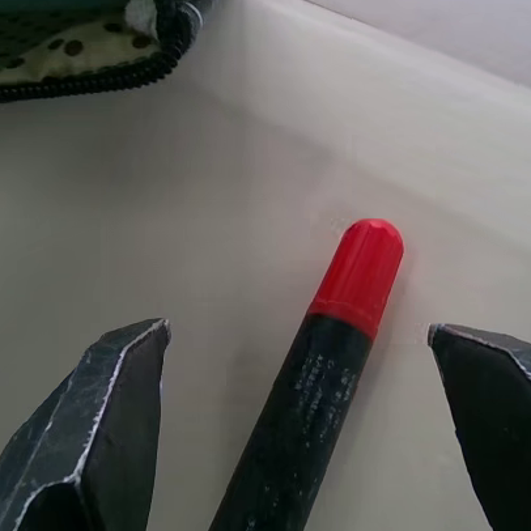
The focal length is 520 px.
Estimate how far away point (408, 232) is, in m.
0.150
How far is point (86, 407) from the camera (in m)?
0.066
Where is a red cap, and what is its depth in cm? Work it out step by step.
Location: (360, 275)
Edge pixels: (332, 260), (392, 286)
Apparent size = √((392 − 332)² + (286 − 260)²) = 65 px
Physical size ≈ 1.7 cm
Depth = focal length × physical size ÷ apparent size = 520 × 1.7 ÷ 65 = 13.6 cm
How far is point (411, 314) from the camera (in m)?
0.139
